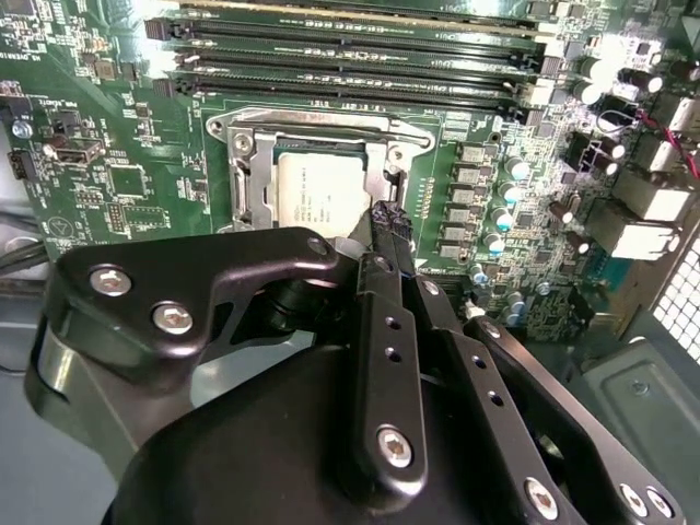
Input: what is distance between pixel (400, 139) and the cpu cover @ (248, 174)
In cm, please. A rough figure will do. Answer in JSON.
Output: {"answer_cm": 7}
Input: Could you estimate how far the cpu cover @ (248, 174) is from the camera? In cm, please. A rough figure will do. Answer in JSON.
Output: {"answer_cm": 20}
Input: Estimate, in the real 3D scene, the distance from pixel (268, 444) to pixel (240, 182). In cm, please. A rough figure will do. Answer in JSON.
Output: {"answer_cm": 16}
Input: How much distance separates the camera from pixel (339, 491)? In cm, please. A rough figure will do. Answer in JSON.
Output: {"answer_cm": 6}
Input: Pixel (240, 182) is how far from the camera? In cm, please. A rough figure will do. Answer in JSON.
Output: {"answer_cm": 20}
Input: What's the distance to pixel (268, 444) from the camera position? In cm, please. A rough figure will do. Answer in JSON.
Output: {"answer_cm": 6}
